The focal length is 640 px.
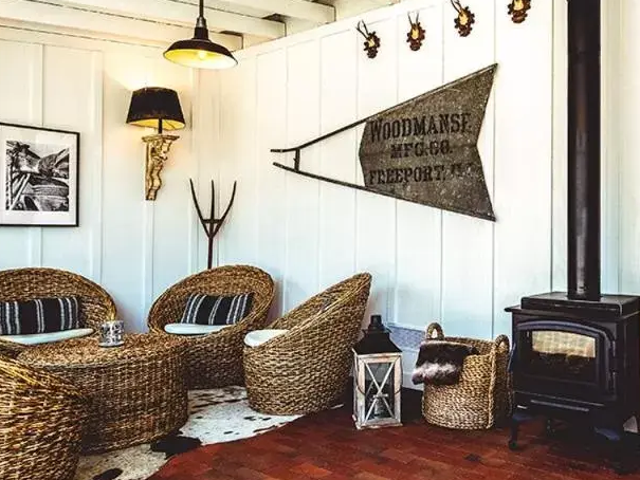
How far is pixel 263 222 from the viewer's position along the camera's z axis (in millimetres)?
5914

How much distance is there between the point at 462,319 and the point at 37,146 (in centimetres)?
374

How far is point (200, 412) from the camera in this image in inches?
174

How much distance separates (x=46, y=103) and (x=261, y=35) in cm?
182

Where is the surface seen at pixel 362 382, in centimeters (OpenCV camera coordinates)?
(27, 86, 392)

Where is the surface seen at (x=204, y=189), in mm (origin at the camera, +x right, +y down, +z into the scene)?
(-1052, -483, 6471)

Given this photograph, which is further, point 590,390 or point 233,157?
point 233,157

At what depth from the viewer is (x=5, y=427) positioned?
275cm

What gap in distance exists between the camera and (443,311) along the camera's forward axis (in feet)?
14.4

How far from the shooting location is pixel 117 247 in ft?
20.0

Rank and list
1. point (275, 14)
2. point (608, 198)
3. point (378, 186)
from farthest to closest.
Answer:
1. point (275, 14)
2. point (378, 186)
3. point (608, 198)

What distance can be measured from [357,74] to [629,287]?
2675 mm

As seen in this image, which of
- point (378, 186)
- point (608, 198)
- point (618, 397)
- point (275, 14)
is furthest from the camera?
point (275, 14)

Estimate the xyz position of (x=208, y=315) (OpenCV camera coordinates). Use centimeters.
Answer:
(-84, 60, 540)

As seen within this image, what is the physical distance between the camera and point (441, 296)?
4.41 meters

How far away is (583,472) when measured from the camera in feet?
9.78

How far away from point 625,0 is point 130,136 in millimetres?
4375

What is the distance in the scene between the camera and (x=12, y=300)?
5281 mm

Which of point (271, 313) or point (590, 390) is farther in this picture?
point (271, 313)

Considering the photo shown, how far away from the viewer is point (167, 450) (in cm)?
369

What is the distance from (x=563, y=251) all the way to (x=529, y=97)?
39.0 inches

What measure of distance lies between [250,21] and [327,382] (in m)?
3.17

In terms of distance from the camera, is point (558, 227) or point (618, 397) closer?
point (618, 397)
